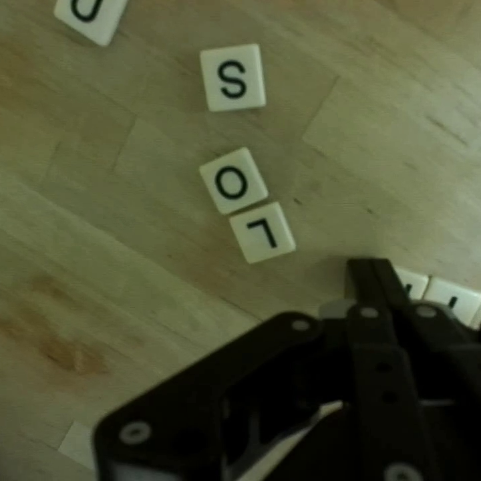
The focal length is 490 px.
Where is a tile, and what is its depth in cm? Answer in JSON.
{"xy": [234, 81], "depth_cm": 15.4}
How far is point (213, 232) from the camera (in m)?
0.179
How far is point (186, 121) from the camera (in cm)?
16.5
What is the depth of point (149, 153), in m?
0.171
